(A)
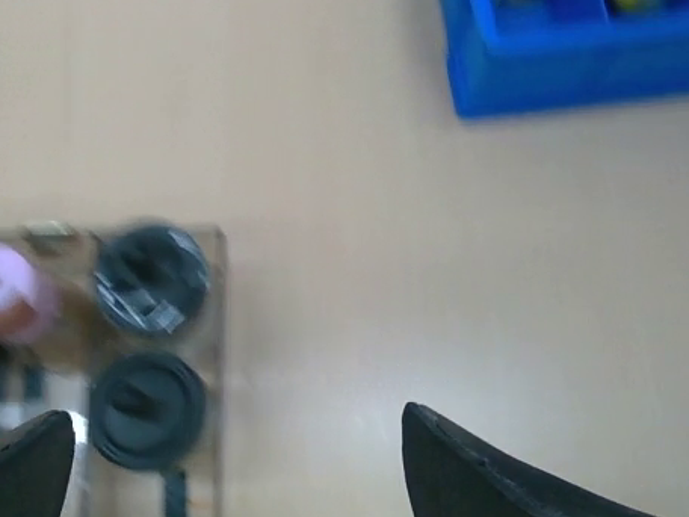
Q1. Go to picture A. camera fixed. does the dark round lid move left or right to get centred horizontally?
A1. right

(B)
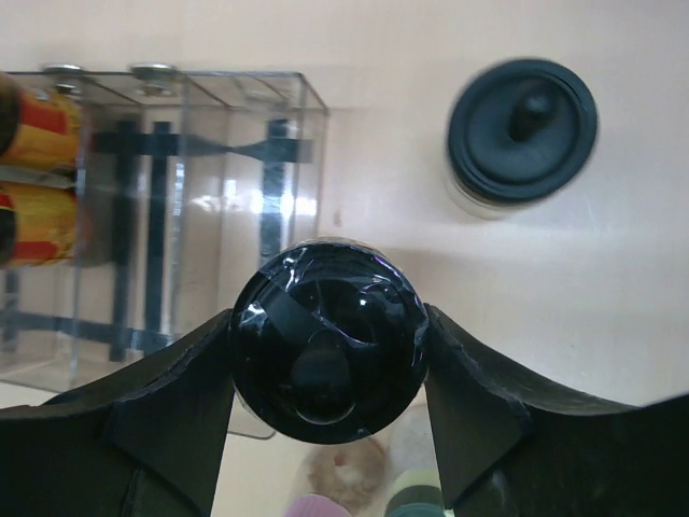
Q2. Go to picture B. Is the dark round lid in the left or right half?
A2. right

